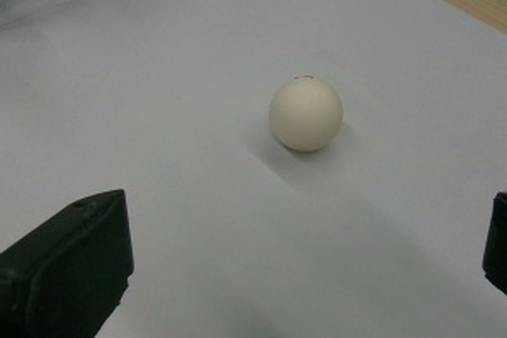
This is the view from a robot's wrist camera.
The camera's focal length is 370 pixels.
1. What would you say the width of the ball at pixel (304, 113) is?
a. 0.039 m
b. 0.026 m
a
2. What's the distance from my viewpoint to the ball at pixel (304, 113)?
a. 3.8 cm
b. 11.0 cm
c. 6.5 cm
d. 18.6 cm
d
